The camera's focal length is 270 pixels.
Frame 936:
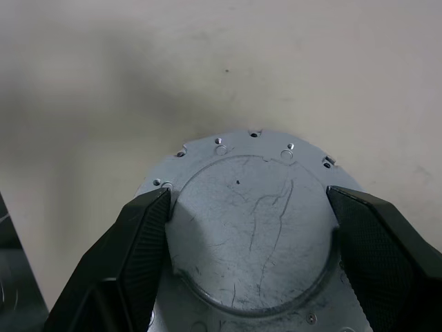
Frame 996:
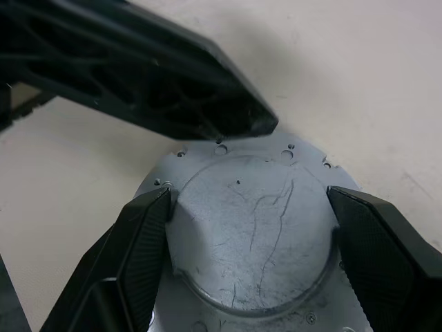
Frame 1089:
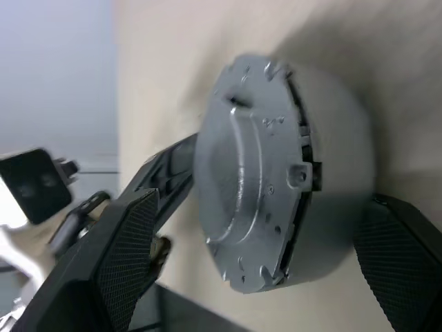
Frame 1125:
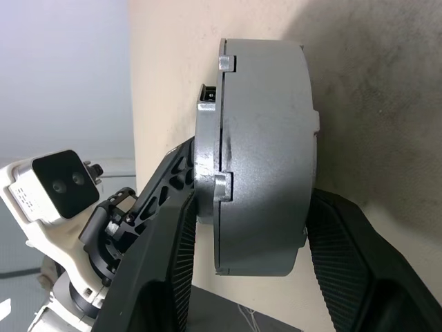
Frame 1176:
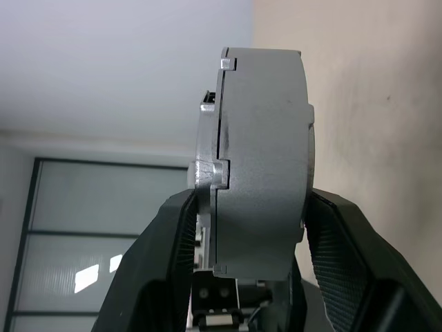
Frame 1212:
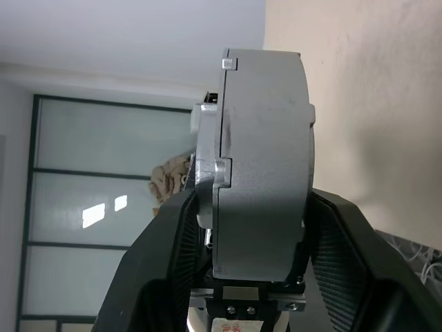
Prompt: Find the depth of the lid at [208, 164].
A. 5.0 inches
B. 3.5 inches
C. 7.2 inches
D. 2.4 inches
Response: B. 3.5 inches

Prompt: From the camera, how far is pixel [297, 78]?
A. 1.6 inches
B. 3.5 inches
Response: B. 3.5 inches

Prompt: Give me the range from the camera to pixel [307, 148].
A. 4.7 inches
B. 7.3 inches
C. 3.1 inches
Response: C. 3.1 inches

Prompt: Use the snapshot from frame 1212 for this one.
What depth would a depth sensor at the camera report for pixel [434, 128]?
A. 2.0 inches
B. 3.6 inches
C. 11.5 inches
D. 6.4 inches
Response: D. 6.4 inches

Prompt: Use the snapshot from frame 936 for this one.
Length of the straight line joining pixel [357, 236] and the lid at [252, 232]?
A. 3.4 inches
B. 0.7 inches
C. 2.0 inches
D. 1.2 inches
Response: D. 1.2 inches

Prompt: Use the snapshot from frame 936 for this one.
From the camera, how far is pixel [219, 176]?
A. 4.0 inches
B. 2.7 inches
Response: A. 4.0 inches

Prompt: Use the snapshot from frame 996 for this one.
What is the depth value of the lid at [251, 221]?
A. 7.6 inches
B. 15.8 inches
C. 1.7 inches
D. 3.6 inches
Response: D. 3.6 inches

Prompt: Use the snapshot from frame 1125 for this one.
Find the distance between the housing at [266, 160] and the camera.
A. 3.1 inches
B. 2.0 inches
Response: A. 3.1 inches

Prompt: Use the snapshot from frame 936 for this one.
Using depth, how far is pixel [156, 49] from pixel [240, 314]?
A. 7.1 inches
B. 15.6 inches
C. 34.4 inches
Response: A. 7.1 inches

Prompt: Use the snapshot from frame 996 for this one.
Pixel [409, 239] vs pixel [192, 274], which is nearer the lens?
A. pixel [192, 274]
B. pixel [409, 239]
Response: B. pixel [409, 239]

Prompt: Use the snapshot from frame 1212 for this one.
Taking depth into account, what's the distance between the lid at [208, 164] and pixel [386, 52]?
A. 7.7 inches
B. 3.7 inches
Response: A. 7.7 inches

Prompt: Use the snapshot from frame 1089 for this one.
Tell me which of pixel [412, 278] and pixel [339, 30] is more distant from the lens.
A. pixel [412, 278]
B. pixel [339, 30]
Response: B. pixel [339, 30]

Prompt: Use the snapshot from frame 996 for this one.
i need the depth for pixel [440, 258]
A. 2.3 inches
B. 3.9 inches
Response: A. 2.3 inches

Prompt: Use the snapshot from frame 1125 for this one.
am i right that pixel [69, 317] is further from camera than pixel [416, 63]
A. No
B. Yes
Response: B. Yes

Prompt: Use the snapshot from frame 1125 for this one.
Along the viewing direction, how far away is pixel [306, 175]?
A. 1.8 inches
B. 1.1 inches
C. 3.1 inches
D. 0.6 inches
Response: C. 3.1 inches

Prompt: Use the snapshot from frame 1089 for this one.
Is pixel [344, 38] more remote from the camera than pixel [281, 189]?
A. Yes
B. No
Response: A. Yes

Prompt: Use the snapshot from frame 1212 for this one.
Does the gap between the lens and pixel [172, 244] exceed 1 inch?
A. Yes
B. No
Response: A. Yes

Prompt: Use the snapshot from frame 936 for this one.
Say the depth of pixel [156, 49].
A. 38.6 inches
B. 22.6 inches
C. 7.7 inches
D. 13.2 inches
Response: C. 7.7 inches

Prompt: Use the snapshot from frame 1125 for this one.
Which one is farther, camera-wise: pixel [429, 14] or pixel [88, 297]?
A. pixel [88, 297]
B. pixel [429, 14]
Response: A. pixel [88, 297]

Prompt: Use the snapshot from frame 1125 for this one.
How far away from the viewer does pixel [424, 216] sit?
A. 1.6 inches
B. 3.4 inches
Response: B. 3.4 inches

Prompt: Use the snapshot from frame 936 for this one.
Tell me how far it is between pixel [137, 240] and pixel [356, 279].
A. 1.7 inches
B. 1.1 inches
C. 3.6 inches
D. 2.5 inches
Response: D. 2.5 inches

